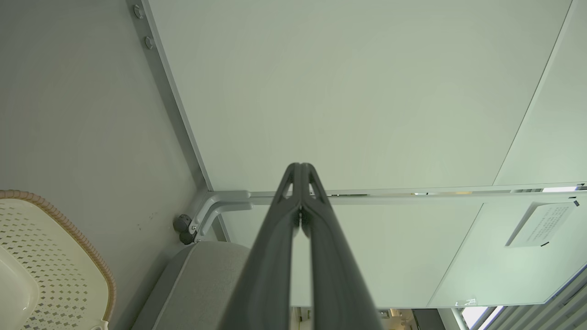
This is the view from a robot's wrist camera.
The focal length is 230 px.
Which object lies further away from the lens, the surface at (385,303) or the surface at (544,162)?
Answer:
The surface at (385,303).
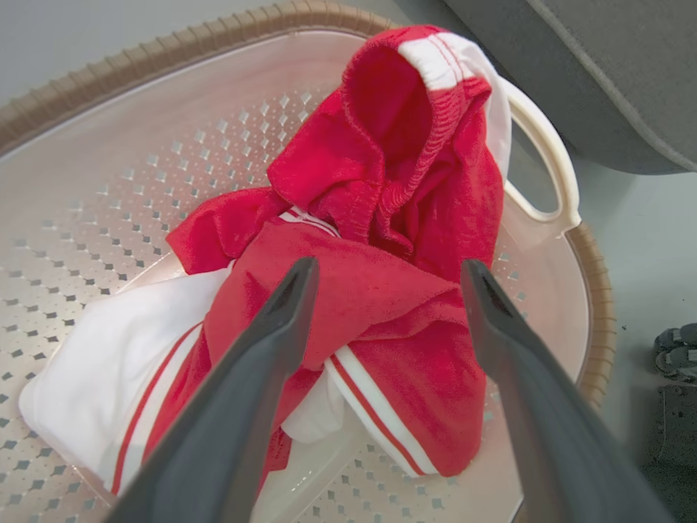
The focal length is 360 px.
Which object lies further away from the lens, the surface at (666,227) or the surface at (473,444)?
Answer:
The surface at (666,227).
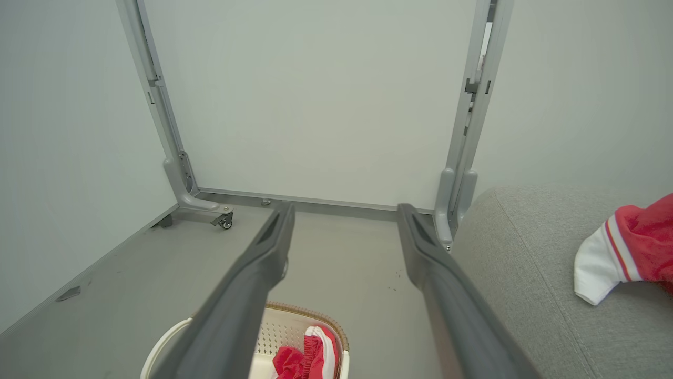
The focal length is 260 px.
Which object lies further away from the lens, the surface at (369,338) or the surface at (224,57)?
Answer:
The surface at (224,57).
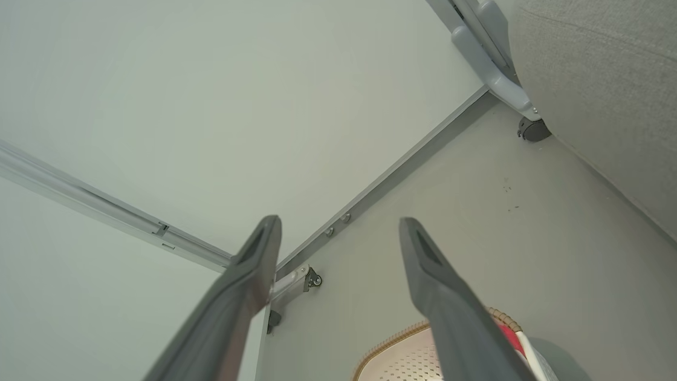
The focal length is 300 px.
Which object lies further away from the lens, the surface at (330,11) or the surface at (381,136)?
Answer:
The surface at (381,136).
